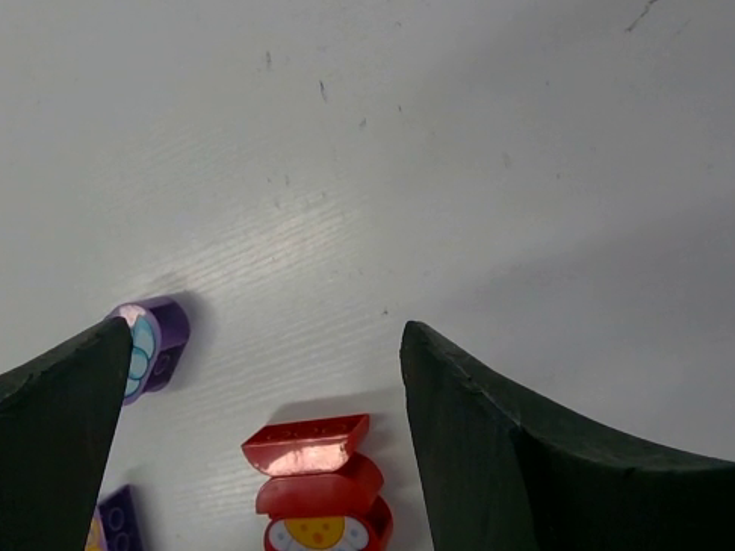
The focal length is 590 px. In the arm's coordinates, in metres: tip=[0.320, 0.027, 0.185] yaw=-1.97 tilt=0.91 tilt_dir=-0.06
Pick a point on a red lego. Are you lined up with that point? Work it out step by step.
Red lego: at (310, 447)
Spot straight below the gripper: (407, 285)
Gap right in the image ≈ -0.042 m
Gap up in the image ≈ -0.081 m
Image right, in the arm's axes = (cos(yaw), sin(yaw)) = (cos(-1.97), sin(-1.97)) = (-0.389, -0.921)
Image up, in the arm's axes = (-sin(yaw), cos(yaw)) = (0.921, -0.389)
Move = gap right · image right + gap up · image up = -0.042 · (-0.389, -0.921) + (-0.081) · (0.921, -0.389) = (-0.058, 0.070) m
New position = tip + move = (0.320, 0.027) + (-0.058, 0.070) = (0.262, 0.097) m
Distance to move = √((-0.058)² + 0.070²) = 0.091 m
Lined up (within 0.02 m)? 0.091 ≥ 0.02, so no
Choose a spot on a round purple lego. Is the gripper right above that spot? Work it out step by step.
Round purple lego: at (153, 342)
Spot straight below the gripper: (407, 285)
Gap right in the image ≈ -0.134 m
Gap up in the image ≈ -0.033 m
Image right, in the arm's axes = (cos(yaw), sin(yaw)) = (cos(-1.97), sin(-1.97)) = (-0.389, -0.921)
Image up, in the arm's axes = (-sin(yaw), cos(yaw)) = (0.921, -0.389)
Move = gap right · image right + gap up · image up = -0.134 · (-0.389, -0.921) + (-0.033) · (0.921, -0.389) = (0.022, 0.136) m
New position = tip + move = (0.320, 0.027) + (0.022, 0.136) = (0.342, 0.163) m
Distance to move = √(0.022² + 0.136²) = 0.138 m
Lined up (within 0.02 m)? 0.138 ≥ 0.02, so no
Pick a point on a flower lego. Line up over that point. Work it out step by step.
Flower lego: at (321, 538)
Spot straight below the gripper: (407, 285)
Gap right in the image ≈ -0.036 m
Gap up in the image ≈ -0.127 m
Image right, in the arm's axes = (cos(yaw), sin(yaw)) = (cos(-1.97), sin(-1.97)) = (-0.389, -0.921)
Image up, in the arm's axes = (-sin(yaw), cos(yaw)) = (0.921, -0.389)
Move = gap right · image right + gap up · image up = -0.036 · (-0.389, -0.921) + (-0.127) · (0.921, -0.389) = (-0.103, 0.083) m
New position = tip + move = (0.320, 0.027) + (-0.103, 0.083) = (0.217, 0.110) m
Distance to move = √((-0.103)² + 0.083²) = 0.132 m
Lined up before moving (within 0.02 m)? 0.132 ≥ 0.02, so no
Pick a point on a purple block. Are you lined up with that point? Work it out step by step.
Purple block: at (117, 550)
Spot straight below the gripper: (407, 285)
Gap right in the image ≈ -0.171 m
Gap up in the image ≈ -0.166 m
Image right, in the arm's axes = (cos(yaw), sin(yaw)) = (cos(-1.97), sin(-1.97)) = (-0.389, -0.921)
Image up, in the arm's axes = (-sin(yaw), cos(yaw)) = (0.921, -0.389)
Move = gap right · image right + gap up · image up = -0.171 · (-0.389, -0.921) + (-0.166) · (0.921, -0.389) = (-0.086, 0.222) m
New position = tip + move = (0.320, 0.027) + (-0.086, 0.222) = (0.234, 0.249) m
Distance to move = √((-0.086)² + 0.222²) = 0.238 m
Lined up (within 0.02 m)? 0.238 ≥ 0.02, so no
